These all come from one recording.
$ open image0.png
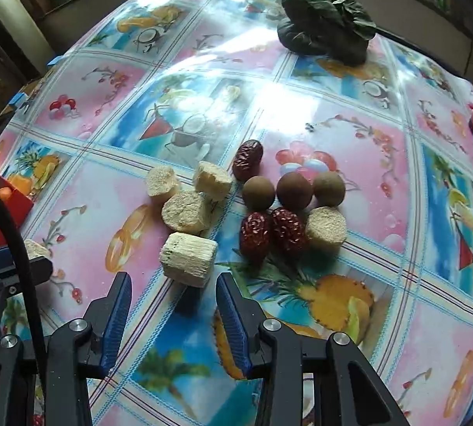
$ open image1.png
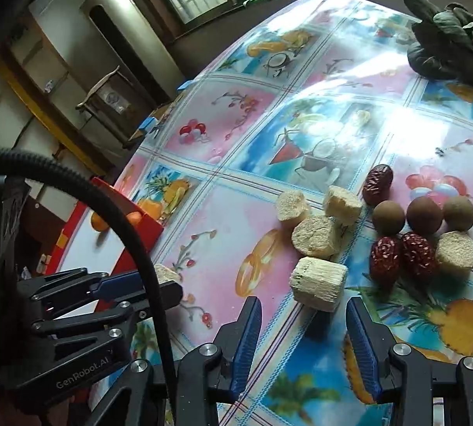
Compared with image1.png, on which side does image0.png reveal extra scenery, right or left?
right
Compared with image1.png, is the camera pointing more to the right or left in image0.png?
right
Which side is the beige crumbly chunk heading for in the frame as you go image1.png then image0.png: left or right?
left
